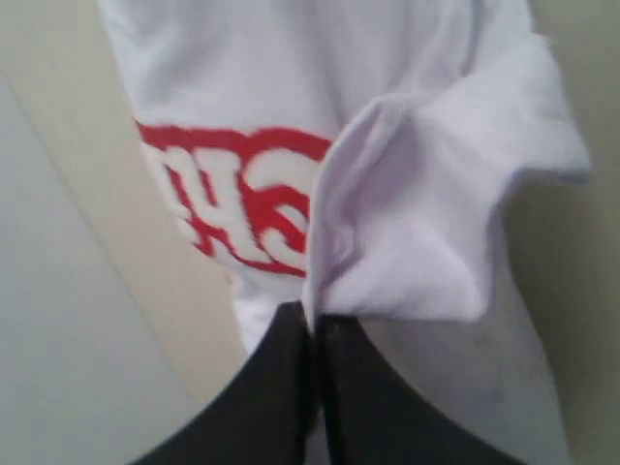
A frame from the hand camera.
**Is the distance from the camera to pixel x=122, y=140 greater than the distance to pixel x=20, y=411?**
No

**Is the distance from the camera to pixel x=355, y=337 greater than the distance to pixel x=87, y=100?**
No

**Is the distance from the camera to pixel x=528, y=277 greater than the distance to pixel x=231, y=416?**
Yes

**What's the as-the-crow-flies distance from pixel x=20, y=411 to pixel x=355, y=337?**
Roughly 47.6 cm

